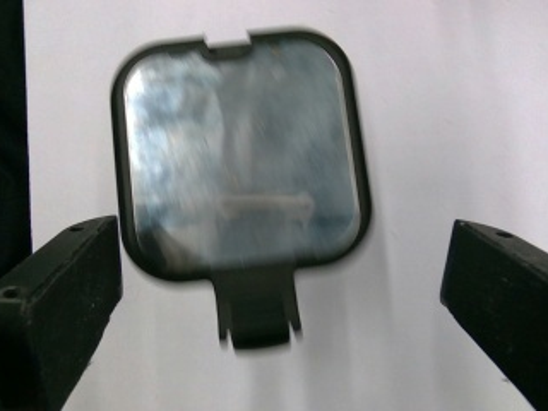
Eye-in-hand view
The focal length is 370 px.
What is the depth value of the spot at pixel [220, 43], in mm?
~203 millimetres
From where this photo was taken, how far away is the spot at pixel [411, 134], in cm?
~20.9 centimetres
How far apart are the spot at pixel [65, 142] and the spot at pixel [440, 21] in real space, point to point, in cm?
~21.9 centimetres
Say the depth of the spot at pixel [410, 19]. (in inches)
~8.4 inches
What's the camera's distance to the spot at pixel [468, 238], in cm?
~8.1 centimetres
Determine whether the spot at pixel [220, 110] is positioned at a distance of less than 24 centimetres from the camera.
yes
